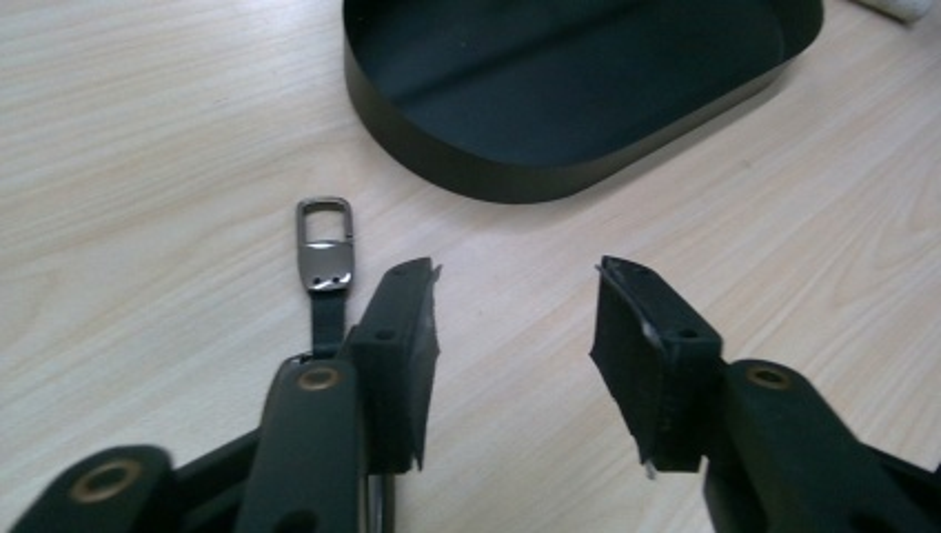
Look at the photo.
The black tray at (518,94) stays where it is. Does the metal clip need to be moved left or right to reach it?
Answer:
Right
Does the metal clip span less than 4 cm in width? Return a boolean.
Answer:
True
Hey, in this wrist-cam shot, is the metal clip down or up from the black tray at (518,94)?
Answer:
Down
